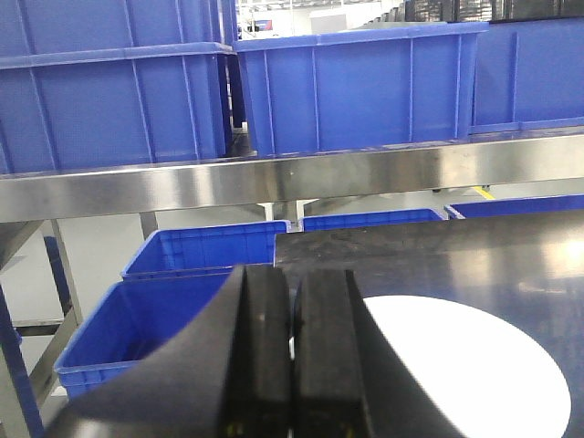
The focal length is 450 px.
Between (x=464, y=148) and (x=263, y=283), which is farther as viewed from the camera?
(x=464, y=148)

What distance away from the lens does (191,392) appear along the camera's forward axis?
0.063 meters

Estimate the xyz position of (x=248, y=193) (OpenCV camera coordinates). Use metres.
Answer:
(-0.045, -0.008, 0.610)

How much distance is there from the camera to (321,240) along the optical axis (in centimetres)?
58.4

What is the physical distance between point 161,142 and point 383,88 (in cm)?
32.5

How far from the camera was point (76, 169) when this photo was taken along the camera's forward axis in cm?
64.9

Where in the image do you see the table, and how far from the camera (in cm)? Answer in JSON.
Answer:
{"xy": [401, 260], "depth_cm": 51.5}

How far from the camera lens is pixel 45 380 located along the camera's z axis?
1323 mm

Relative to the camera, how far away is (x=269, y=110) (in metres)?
0.644

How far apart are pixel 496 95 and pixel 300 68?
13.66 inches

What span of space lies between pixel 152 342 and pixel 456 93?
0.909m

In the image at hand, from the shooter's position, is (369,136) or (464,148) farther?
(369,136)

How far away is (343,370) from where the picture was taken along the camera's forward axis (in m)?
0.076

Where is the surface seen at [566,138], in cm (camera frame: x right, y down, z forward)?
(36.9, -8.0, 58.8)

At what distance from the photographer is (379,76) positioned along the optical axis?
632 mm

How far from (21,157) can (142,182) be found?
0.191m

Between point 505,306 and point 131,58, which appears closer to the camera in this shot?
point 505,306

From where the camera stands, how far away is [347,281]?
105 millimetres
